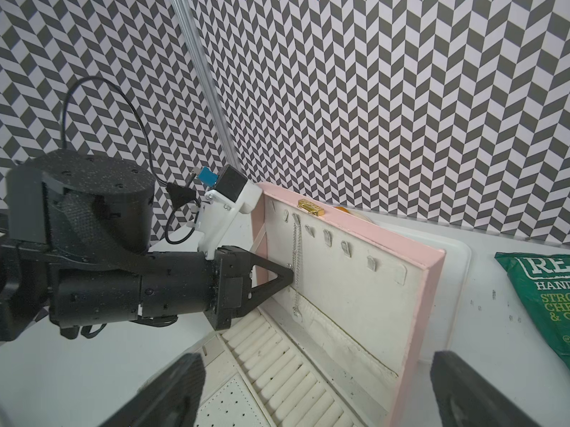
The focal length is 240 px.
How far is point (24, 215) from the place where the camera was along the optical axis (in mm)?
162

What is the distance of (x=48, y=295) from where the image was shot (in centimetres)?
18.4

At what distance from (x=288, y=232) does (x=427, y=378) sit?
0.831ft

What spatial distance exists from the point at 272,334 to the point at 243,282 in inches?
4.28

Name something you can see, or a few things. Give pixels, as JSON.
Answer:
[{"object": "chain", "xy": [297, 259]}]

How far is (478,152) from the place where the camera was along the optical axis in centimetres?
42.7

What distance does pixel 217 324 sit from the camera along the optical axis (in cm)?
22.1

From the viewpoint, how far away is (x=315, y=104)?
1.945 ft

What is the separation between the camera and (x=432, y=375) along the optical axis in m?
0.082

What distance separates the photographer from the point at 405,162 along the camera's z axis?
0.519m

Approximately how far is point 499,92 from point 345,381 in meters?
0.474

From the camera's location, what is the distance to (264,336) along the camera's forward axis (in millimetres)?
305

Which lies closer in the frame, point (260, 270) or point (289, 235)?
point (289, 235)

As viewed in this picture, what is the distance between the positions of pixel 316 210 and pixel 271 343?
175 millimetres

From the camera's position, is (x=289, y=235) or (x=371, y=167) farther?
(x=371, y=167)

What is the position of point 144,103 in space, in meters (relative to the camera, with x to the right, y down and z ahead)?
(-0.372, -0.273, 0.675)

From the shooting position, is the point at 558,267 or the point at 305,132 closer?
the point at 558,267

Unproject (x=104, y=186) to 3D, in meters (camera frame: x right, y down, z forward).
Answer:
(-0.116, -0.016, 0.163)
